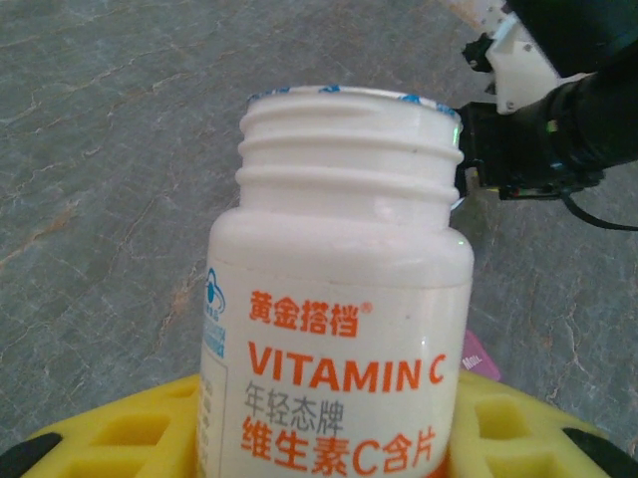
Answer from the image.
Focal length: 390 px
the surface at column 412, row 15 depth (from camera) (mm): 551
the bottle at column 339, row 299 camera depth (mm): 50
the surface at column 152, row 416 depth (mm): 67
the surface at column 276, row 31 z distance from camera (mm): 446
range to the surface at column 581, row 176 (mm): 243
